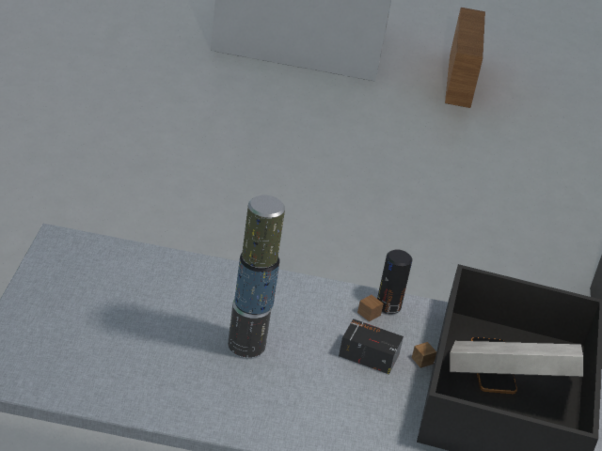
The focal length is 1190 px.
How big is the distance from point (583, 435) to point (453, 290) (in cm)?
41.2

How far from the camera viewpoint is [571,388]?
2331mm

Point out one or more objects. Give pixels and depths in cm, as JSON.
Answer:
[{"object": "box", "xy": [516, 358], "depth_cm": 220.4}]

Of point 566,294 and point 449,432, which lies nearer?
point 449,432

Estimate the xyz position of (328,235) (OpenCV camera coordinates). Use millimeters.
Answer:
(95, 34, 4098)

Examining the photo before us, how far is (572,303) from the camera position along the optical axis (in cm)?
239.1

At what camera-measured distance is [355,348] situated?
7.534ft

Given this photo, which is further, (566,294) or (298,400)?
(566,294)

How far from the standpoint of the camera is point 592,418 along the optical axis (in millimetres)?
2117

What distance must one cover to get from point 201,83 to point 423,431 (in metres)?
2.91

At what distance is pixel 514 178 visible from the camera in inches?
178.86

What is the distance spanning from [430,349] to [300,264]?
5.390ft

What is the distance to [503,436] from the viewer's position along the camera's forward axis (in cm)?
210.7

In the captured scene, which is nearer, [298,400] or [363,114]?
[298,400]

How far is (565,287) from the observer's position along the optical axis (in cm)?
403.4

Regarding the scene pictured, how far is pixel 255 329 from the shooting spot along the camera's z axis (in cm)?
224.0

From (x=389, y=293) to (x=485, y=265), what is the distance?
1723mm

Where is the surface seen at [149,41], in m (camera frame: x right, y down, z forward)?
(-0.644, -0.780, 5.048)
